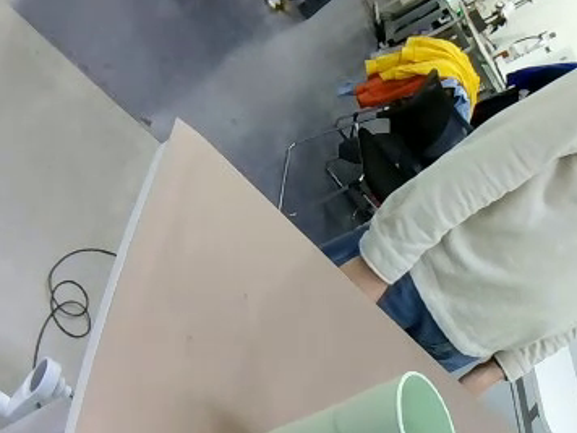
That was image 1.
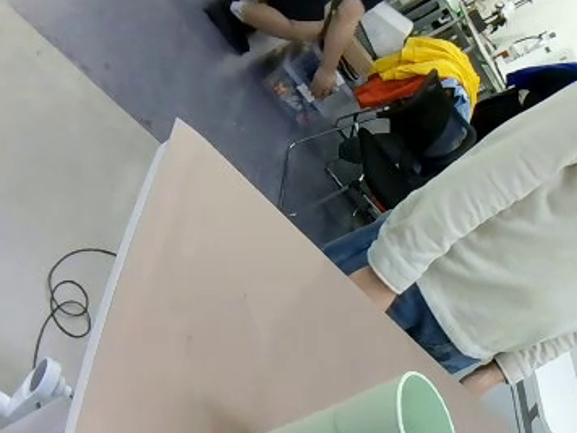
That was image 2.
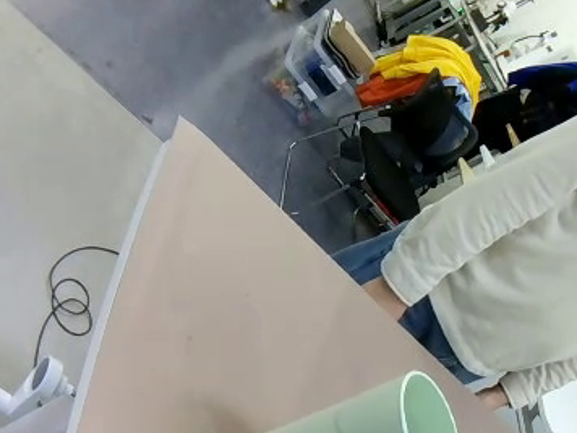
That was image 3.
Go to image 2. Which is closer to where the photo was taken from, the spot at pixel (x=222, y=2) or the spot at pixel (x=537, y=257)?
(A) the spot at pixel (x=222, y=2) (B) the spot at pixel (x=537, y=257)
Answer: (B) the spot at pixel (x=537, y=257)
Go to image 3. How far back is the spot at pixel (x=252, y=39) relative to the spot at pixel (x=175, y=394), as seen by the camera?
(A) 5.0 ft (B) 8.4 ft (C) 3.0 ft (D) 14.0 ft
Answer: (B) 8.4 ft
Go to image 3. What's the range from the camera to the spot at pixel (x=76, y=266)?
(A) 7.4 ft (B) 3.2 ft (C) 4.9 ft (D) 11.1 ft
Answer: (C) 4.9 ft
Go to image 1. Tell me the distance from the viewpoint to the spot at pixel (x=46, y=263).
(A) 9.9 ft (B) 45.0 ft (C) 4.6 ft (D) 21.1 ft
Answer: (C) 4.6 ft
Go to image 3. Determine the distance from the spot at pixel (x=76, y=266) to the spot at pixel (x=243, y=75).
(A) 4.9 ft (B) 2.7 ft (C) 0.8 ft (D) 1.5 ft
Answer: (A) 4.9 ft
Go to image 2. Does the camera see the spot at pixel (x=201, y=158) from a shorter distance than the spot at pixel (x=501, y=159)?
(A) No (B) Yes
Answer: (B) Yes
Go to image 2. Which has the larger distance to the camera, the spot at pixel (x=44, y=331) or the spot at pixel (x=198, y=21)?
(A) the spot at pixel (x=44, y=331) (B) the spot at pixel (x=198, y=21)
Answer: (B) the spot at pixel (x=198, y=21)
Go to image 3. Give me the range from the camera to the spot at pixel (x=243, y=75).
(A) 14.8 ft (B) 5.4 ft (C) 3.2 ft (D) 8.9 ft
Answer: (D) 8.9 ft
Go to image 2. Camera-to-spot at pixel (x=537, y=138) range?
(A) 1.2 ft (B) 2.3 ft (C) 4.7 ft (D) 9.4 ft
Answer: (B) 2.3 ft
